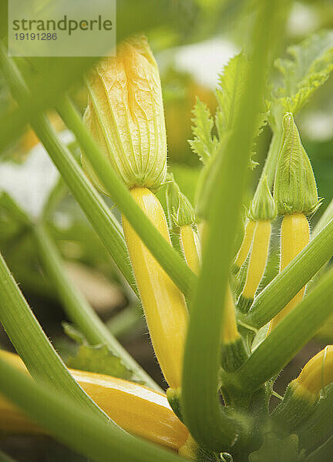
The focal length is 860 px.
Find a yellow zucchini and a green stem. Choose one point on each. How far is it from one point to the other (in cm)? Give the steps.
Yellow zucchini: at (158, 292), depth ≈ 49.7 cm
Green stem: at (129, 202), depth ≈ 46.1 cm
Difference across the image ≈ 5.3 cm
Depth difference = 49.7 - 46.1 = 3.6 cm
Distance = √(difference across the image² + depth difference²) = √(5.3² + 3.6²) = 6.4 cm
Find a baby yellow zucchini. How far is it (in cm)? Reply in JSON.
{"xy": [143, 173], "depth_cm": 51.5}
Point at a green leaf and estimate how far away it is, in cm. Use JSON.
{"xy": [224, 111], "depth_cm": 51.3}
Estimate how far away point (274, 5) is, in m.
0.367
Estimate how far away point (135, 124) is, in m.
0.516
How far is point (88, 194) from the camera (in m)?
0.516
